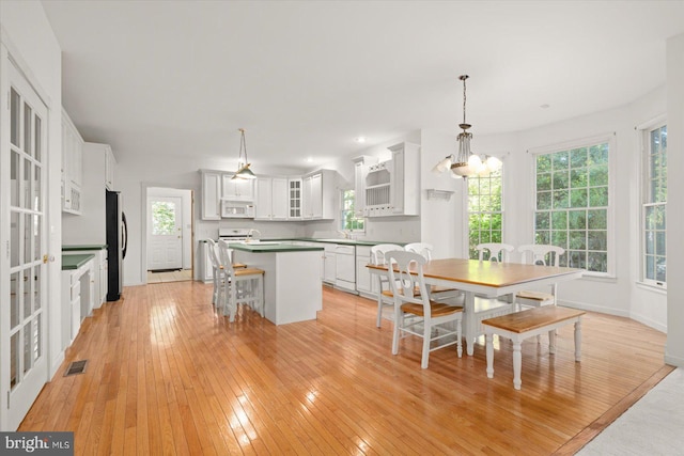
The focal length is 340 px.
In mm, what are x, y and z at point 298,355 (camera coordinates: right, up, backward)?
(-386, -1133, -3051)

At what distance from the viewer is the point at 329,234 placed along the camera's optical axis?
7.76m

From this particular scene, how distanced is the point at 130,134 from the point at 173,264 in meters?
4.97

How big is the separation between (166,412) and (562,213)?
5.36m

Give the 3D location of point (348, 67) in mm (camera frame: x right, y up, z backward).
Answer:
(67, 1557, -3326)

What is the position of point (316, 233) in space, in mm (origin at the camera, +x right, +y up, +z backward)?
(-606, -129, -8258)

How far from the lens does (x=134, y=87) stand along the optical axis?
375 cm

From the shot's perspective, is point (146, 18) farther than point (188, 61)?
No

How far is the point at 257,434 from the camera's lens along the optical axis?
6.18 feet

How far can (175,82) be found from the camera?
12.0 ft

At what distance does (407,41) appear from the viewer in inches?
112

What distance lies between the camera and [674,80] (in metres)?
2.86

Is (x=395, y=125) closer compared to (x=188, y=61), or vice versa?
(x=188, y=61)

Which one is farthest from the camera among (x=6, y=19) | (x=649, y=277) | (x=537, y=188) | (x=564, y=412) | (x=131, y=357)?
(x=537, y=188)

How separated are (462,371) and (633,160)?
142 inches

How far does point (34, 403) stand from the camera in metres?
2.19

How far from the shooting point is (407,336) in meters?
3.34

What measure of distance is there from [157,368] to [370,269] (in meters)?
2.07

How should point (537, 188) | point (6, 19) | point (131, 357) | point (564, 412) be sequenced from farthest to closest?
point (537, 188), point (131, 357), point (564, 412), point (6, 19)

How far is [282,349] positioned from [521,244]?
13.5 feet

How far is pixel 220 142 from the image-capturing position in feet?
20.3

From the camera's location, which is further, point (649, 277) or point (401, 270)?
point (649, 277)

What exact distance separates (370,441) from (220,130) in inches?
196
